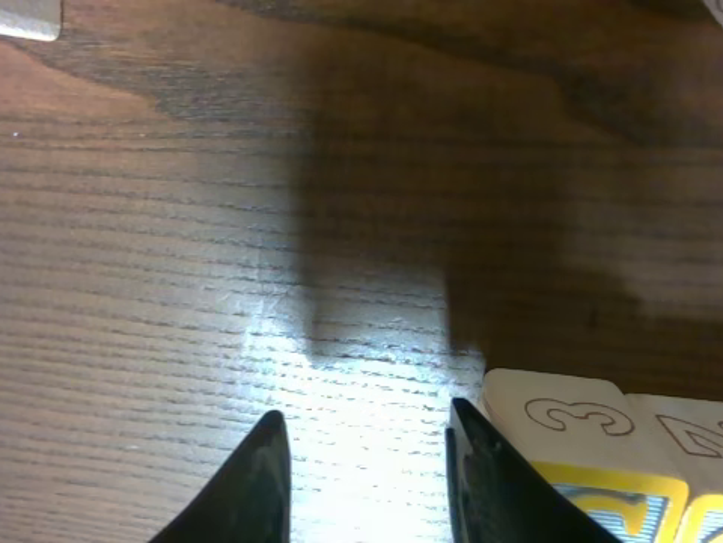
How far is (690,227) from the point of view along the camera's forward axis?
0.10 metres

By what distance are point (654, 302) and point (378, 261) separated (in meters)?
0.06

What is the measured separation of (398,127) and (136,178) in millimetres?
57

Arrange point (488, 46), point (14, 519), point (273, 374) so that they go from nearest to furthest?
point (488, 46) < point (273, 374) < point (14, 519)

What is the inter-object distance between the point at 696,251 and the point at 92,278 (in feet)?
0.43

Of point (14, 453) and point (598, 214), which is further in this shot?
point (14, 453)

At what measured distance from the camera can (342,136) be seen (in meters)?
0.10

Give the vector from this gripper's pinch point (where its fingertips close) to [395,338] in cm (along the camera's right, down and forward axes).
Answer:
(0.9, -1.9, 1.5)

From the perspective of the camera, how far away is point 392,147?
97 millimetres

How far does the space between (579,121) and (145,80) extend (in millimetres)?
86

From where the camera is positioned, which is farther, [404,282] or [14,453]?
[14,453]

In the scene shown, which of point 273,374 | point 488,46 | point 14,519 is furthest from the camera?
point 14,519

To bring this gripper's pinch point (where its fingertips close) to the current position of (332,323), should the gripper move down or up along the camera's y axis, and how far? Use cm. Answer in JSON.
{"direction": "up", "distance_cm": 2.3}

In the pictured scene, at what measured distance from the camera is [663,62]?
0.09 metres

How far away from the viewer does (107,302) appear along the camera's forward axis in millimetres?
114

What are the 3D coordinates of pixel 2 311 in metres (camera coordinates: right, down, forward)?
(-0.088, 0.010, 0.117)

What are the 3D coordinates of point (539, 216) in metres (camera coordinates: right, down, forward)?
(0.036, -0.011, 0.099)

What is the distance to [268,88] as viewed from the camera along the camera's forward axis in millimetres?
96

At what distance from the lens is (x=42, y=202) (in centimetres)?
10.7

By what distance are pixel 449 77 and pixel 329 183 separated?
3.1 centimetres

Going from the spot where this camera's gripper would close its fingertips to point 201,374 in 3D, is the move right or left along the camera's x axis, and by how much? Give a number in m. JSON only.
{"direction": "left", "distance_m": 0.037}

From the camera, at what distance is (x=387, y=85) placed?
0.307ft

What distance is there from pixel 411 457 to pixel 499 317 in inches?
1.65

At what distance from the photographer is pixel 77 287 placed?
11.3 centimetres

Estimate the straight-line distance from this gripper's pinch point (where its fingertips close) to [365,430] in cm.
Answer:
2.4

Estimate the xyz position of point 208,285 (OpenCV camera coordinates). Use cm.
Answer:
(-3.5, 0.3, 11.0)
